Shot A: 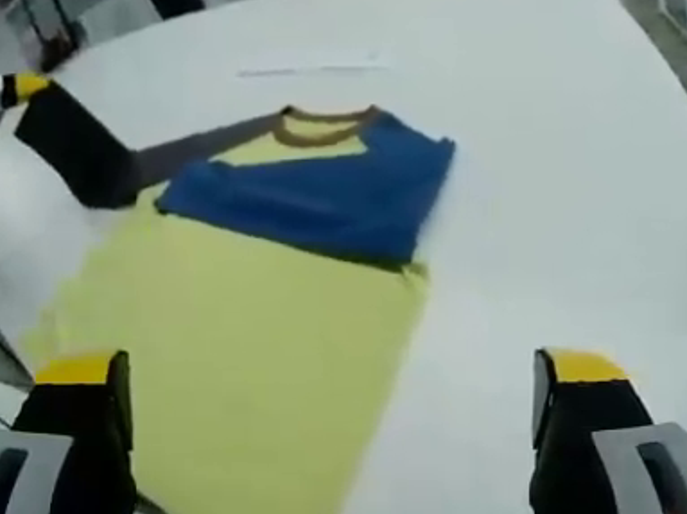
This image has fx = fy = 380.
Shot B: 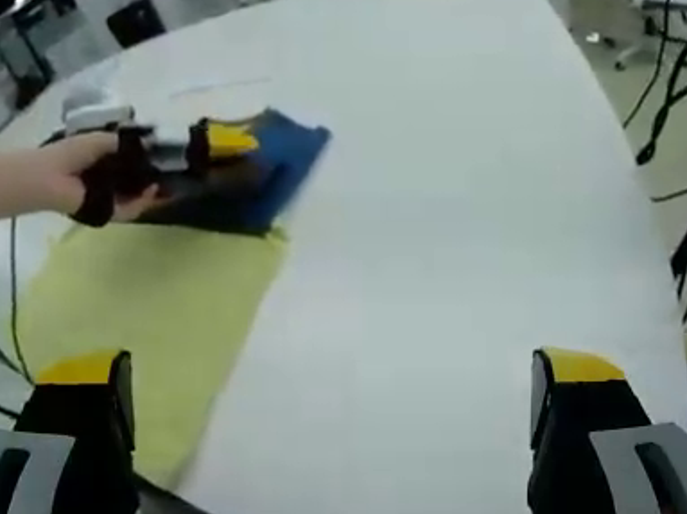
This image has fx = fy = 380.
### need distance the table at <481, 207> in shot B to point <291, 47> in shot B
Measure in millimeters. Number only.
551

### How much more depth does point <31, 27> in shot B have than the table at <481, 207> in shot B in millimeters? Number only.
3373

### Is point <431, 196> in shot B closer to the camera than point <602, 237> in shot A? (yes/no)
No

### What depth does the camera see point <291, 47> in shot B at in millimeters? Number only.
653

